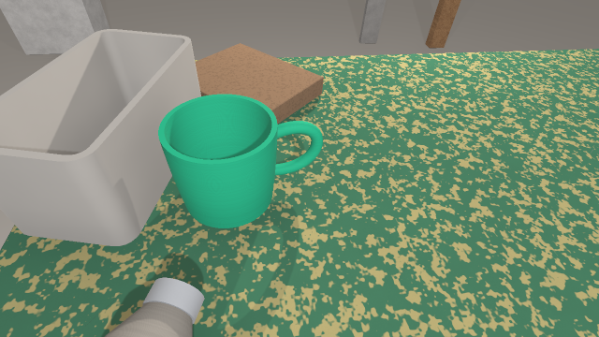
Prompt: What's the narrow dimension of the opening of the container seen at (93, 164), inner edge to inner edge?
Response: 80 mm

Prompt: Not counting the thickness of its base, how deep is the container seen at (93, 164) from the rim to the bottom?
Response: 78 mm

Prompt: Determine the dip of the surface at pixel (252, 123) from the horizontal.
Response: 88 deg

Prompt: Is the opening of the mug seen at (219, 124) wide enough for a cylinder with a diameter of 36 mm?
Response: yep

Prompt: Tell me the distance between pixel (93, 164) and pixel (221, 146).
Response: 111 mm

